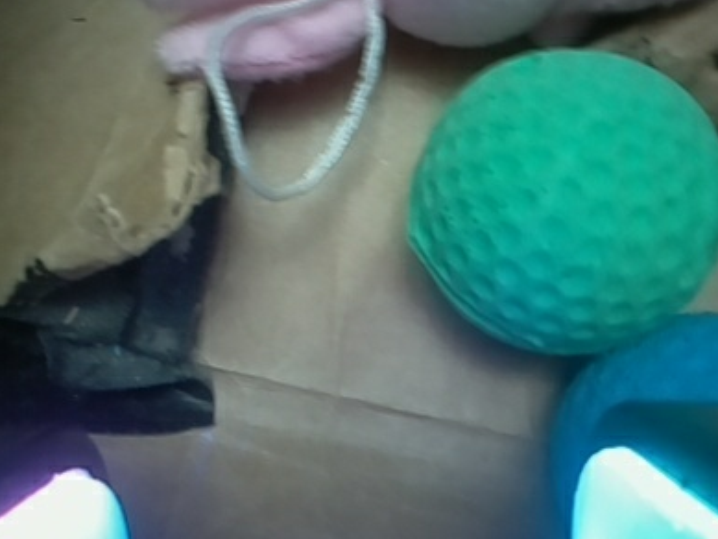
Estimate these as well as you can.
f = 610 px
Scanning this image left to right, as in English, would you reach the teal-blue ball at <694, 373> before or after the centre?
after
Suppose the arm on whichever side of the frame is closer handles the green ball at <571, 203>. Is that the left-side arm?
no
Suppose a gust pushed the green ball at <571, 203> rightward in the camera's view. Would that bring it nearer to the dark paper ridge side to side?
no
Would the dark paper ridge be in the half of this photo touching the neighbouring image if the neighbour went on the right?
no
